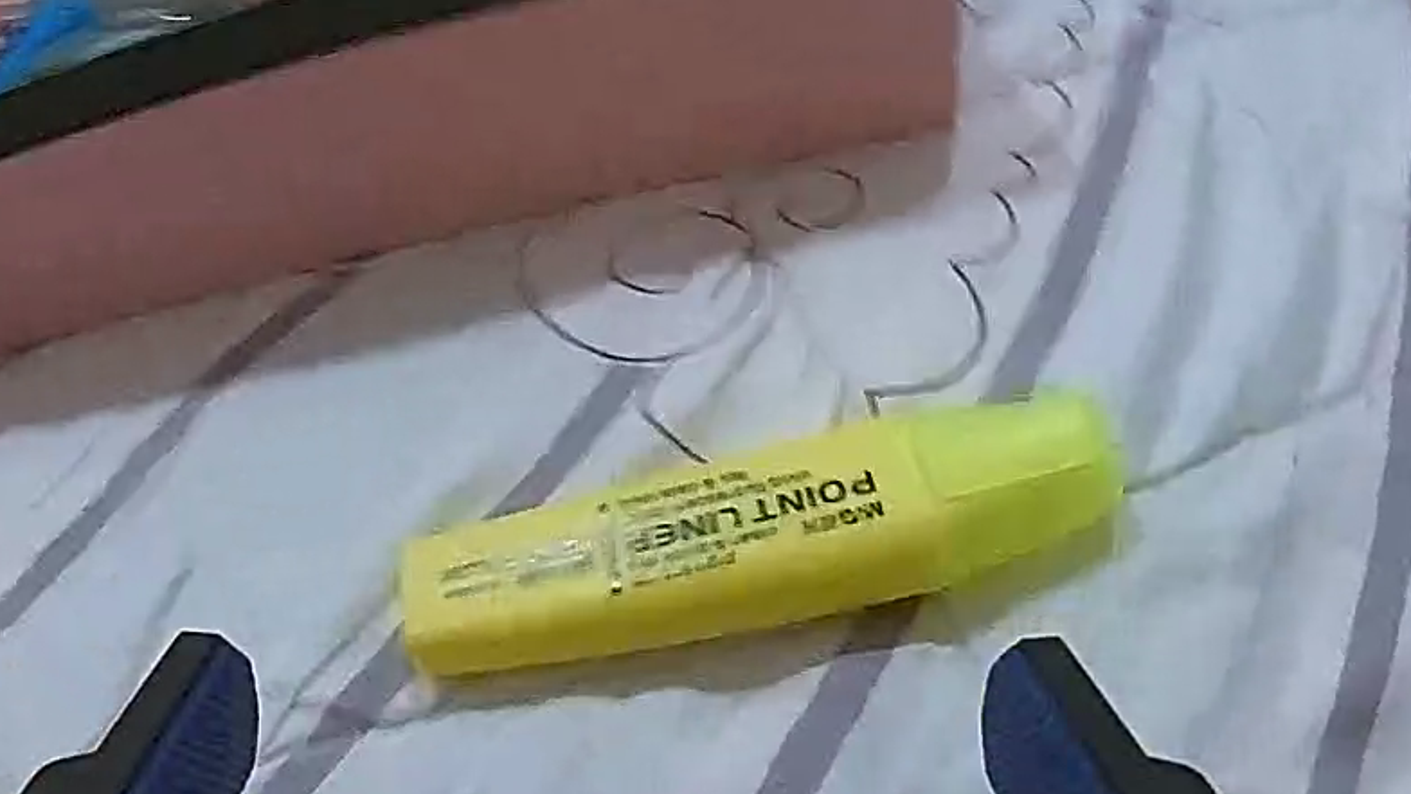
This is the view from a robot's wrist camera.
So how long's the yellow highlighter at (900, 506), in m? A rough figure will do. ~0.10m
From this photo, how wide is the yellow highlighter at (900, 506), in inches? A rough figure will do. ~1in
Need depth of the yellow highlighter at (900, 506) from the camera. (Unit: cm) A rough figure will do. ~14cm
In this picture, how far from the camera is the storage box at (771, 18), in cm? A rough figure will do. ~19cm
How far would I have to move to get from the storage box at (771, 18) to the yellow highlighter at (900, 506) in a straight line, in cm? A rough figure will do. ~9cm
